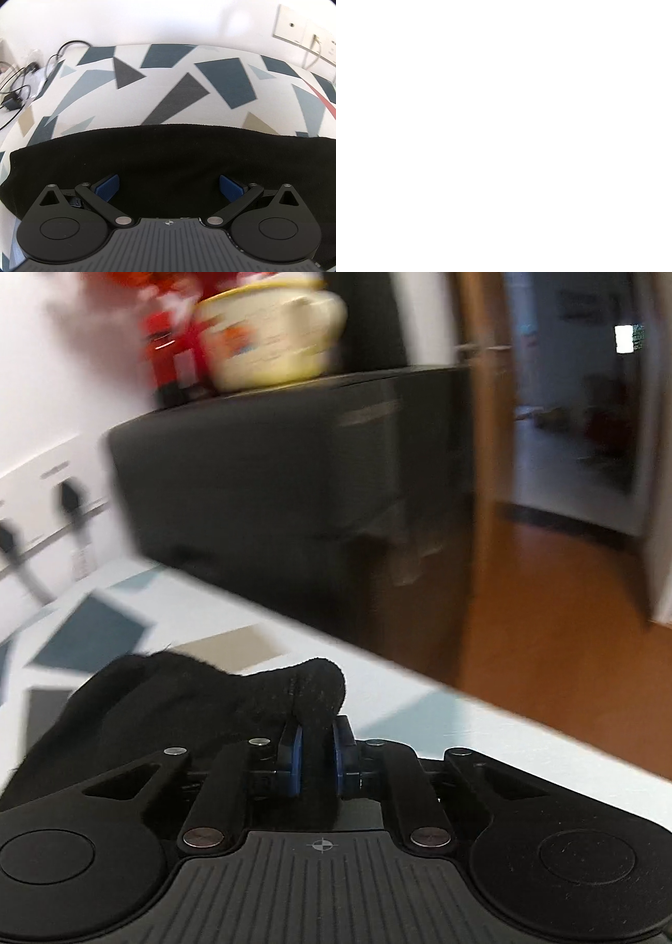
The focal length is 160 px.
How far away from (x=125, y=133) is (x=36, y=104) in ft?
0.963

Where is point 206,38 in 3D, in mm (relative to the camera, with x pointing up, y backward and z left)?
(232, -302, -87)

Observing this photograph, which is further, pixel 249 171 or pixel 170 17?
pixel 170 17

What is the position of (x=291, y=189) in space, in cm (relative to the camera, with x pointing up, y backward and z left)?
(-3.3, -7.3, -7.8)

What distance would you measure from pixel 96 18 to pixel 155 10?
0.508ft

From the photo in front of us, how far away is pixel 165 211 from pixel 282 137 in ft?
0.517

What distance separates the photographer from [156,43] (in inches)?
13.02

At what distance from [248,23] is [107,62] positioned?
12.93 inches

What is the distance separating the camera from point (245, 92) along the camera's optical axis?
8.67 inches

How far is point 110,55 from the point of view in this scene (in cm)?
31.1

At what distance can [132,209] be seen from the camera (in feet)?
0.422

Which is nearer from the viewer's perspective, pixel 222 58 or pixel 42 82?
pixel 222 58

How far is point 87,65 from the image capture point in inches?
11.98

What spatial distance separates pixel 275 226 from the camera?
0.047 m

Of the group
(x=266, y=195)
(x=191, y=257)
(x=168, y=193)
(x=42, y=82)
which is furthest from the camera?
(x=42, y=82)

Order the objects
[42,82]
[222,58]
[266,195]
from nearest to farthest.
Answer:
1. [266,195]
2. [222,58]
3. [42,82]

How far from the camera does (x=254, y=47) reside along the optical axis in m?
0.289

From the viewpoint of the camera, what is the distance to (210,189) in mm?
133

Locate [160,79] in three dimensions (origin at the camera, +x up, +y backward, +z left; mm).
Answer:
(96, -244, 14)

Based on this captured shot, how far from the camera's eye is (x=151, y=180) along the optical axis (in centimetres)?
13.7

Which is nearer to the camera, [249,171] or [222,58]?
[249,171]

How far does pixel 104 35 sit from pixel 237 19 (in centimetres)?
32.7

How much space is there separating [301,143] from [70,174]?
274mm
